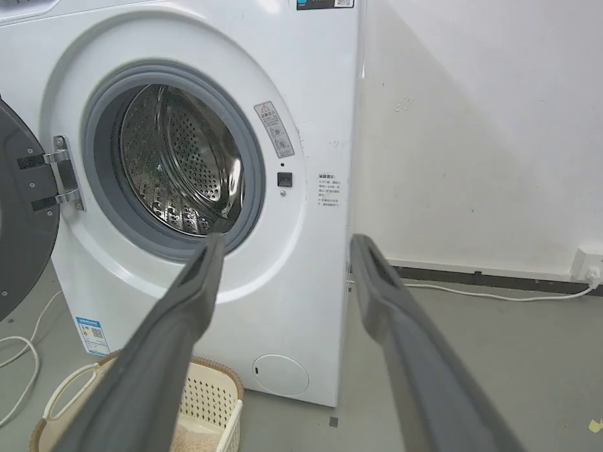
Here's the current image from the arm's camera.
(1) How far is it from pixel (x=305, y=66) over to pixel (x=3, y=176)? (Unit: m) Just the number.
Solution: 0.496
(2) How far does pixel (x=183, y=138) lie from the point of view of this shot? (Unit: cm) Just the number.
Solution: 77.8
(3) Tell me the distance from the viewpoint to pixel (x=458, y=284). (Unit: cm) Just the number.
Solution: 105.9
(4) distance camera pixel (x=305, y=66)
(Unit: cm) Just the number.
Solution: 39.6
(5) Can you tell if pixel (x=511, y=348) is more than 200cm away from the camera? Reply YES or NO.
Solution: NO.
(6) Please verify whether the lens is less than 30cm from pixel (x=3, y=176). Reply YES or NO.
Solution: NO.
